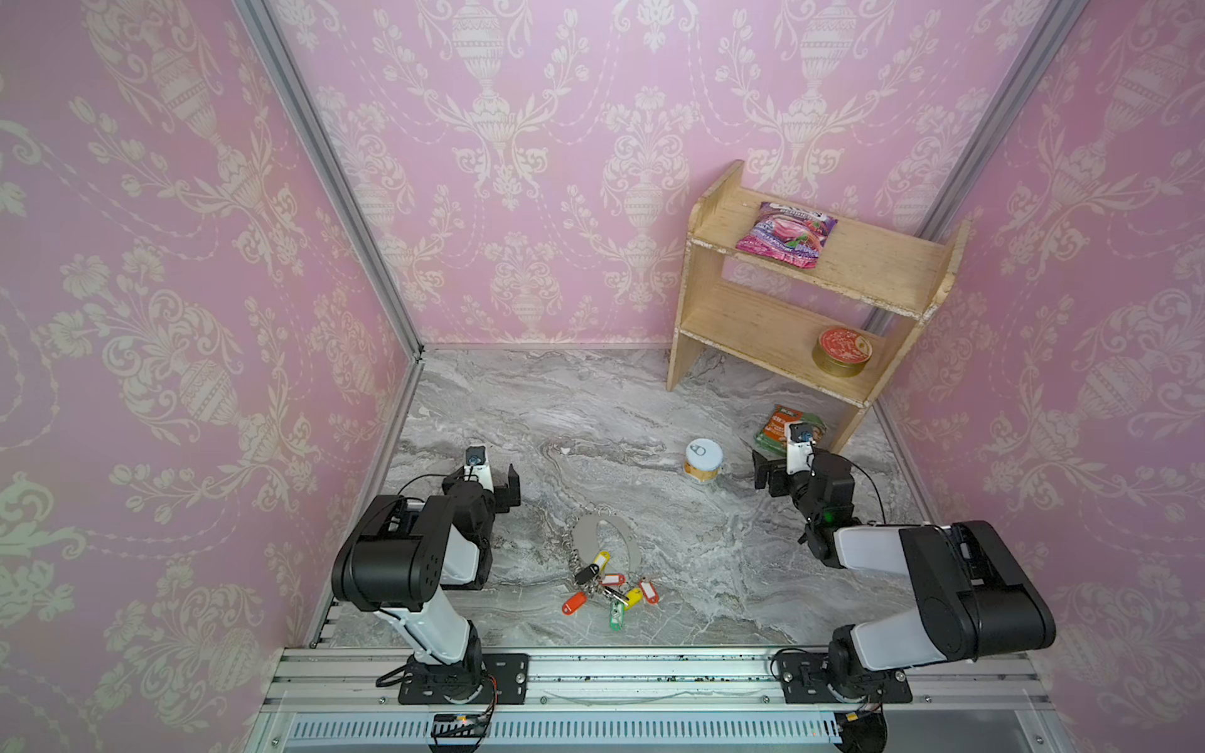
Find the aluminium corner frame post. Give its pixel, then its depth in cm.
(322, 148), 85.7 cm
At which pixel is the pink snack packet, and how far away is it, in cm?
(795, 236), 75.8 cm
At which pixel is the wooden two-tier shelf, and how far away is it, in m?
(842, 357), 0.866 m
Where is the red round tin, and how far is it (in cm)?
(838, 352), 87.6 cm
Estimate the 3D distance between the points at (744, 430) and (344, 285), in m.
0.914
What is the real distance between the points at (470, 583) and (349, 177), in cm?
81.3
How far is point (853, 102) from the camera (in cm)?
82.0
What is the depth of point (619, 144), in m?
0.881
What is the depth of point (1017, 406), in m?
0.793
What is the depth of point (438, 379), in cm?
117.1
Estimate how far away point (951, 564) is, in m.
0.470
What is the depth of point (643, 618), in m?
0.809
